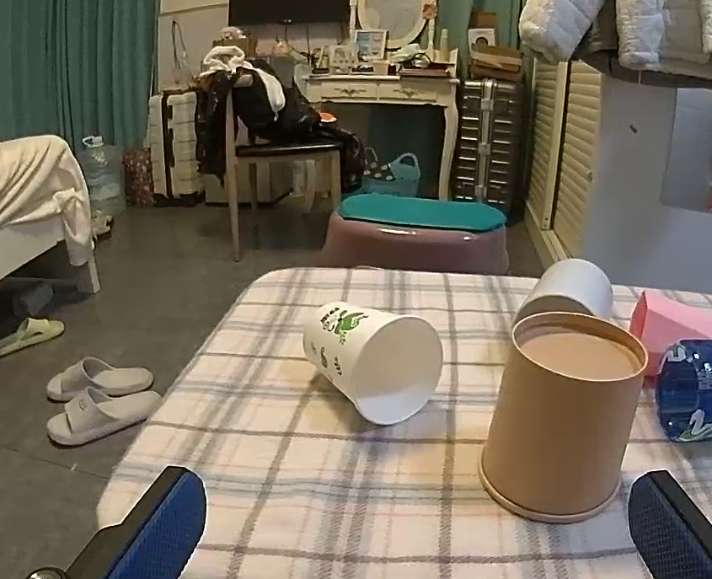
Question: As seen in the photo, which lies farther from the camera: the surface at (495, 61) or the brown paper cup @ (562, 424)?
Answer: Looks like the surface at (495, 61).

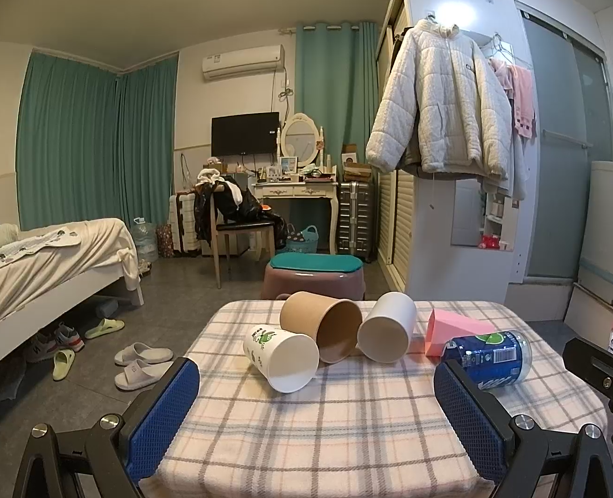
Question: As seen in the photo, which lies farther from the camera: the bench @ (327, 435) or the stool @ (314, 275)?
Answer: Looks like the stool.

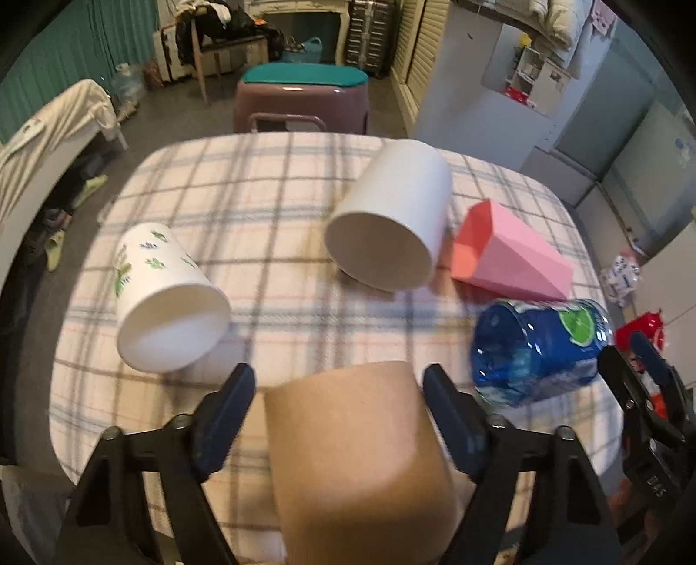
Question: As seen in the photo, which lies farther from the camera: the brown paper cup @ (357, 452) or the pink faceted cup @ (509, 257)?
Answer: Looks like the pink faceted cup.

